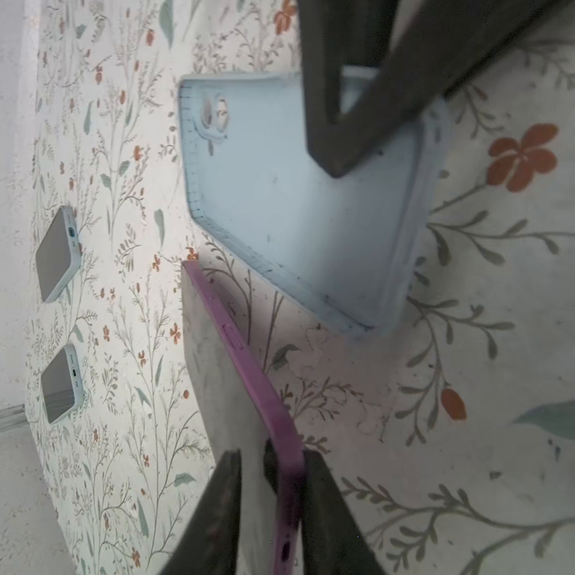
- To tow the bare phone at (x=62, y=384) further from the centre of the photo, which side of it should the rope be tied to, right or left?
- Left
- If this photo were rotated a quarter turn anticlockwise, which part would the bare phone end up in, bottom or top?
- Bottom
